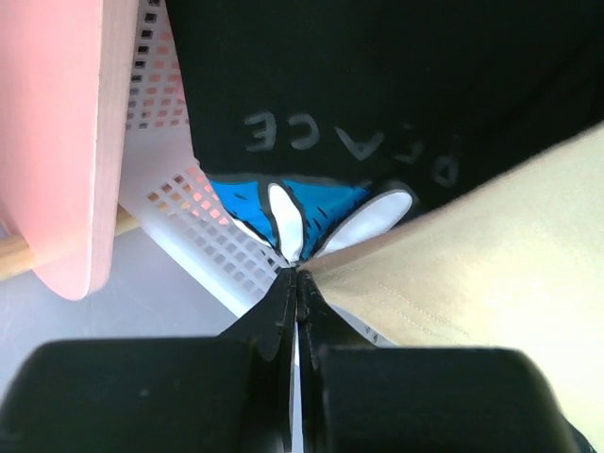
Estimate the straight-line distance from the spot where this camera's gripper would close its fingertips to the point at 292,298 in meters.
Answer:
0.04

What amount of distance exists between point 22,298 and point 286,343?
1.054ft

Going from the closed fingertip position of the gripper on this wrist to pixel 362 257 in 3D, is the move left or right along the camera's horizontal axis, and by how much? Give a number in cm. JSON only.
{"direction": "right", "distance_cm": 2.6}

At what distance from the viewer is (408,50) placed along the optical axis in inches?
6.66

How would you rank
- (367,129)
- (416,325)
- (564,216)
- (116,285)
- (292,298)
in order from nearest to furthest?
(292,298) < (564,216) < (416,325) < (367,129) < (116,285)

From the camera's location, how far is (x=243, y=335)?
8.0cm

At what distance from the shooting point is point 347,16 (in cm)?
17.1

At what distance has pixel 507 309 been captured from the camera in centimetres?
16.6

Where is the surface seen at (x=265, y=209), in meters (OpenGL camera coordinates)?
(-0.027, 0.015, -0.266)

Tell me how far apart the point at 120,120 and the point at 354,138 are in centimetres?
12.0

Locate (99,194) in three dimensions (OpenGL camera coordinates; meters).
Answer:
(-0.110, 0.019, -0.196)

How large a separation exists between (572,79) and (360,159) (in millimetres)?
104

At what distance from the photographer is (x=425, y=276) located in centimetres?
15.7

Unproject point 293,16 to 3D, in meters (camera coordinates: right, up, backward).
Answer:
(-0.005, 0.105, -0.179)

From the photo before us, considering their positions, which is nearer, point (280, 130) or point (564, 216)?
point (564, 216)

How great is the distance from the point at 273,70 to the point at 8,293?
0.28 metres

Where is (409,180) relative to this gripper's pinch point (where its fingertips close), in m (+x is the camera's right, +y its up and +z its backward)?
(0.062, 0.047, -0.060)

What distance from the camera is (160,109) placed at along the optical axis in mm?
274

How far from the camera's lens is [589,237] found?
0.14m

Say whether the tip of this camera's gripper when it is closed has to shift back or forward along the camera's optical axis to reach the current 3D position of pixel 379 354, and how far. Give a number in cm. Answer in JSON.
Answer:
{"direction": "back", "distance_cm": 11.6}

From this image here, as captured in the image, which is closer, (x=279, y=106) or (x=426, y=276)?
(x=426, y=276)

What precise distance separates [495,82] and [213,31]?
0.472 ft

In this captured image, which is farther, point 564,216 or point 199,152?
point 199,152

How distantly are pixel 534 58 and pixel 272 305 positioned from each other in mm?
149

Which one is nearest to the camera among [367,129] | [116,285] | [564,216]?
[564,216]

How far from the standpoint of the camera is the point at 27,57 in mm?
174

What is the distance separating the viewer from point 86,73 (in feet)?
0.50
